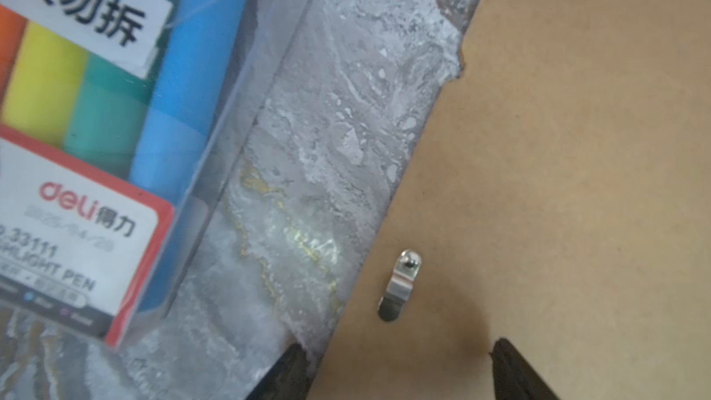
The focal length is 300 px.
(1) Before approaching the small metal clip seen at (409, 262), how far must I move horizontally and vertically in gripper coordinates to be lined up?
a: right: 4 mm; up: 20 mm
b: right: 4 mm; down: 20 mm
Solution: a
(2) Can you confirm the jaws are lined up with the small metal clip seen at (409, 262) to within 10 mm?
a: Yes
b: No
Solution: b
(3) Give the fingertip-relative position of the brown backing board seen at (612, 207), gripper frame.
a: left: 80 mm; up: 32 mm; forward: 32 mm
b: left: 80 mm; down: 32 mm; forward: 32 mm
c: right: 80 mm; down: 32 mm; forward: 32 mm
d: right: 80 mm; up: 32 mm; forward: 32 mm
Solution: d
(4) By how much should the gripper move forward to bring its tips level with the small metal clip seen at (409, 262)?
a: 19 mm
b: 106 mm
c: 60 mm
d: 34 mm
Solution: a
